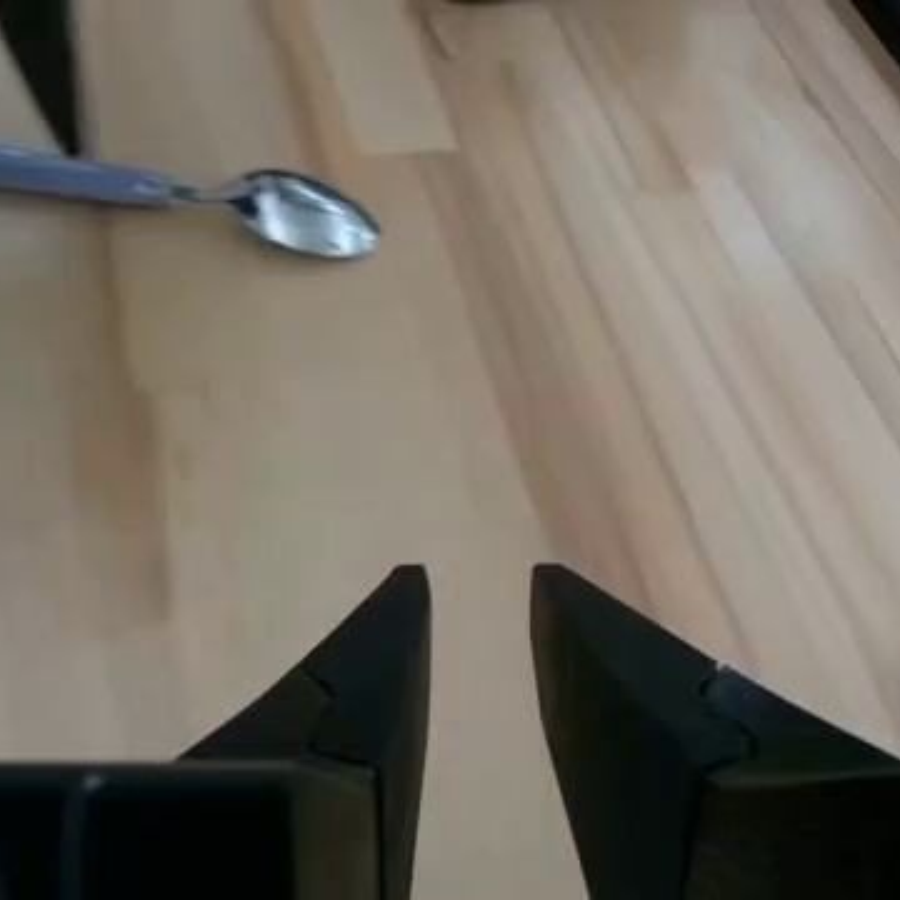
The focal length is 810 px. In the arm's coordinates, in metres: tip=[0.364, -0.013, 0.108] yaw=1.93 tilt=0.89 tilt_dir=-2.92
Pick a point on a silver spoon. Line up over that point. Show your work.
Silver spoon: pixel (296, 211)
Spot straight below the gripper: (378, 752)
Offset right in the picture ≈ -0.035 m
Offset up in the picture ≈ 0.174 m
Picture right, in the arm's axes = (cos(yaw), sin(yaw)) = (cos(1.93), sin(1.93)) = (-0.352, 0.936)
Picture up, in the arm's axes = (-sin(yaw), cos(yaw)) = (-0.936, -0.352)
Move = offset right · picture right + offset up · picture up = -0.035 · (-0.352, 0.936) + 0.174 · (-0.936, -0.352) = (-0.151, -0.094) m
New position = tip + move = (0.364, -0.013) + (-0.151, -0.094) = (0.213, -0.107) m
Length of the move = √((-0.151)² + (-0.094)²) = 0.178 m
Lined up before moving (within 0.02 m)? 0.178 ≥ 0.02, so no
